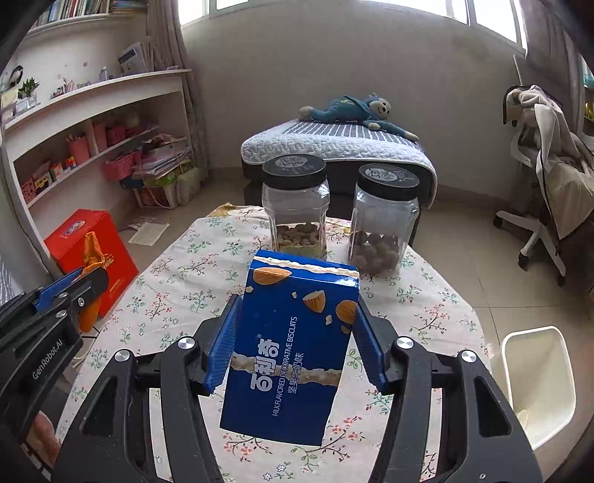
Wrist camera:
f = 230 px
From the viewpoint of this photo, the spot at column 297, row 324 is 10.2 centimetres away.
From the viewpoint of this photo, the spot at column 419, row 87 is 80.8 centimetres away.
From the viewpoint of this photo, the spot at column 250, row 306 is 10.5 centimetres away.
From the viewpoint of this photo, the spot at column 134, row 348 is 25.4 centimetres away.
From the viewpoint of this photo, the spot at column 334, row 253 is 41.0 centimetres away.
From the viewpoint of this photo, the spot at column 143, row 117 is 95.6 centimetres away.
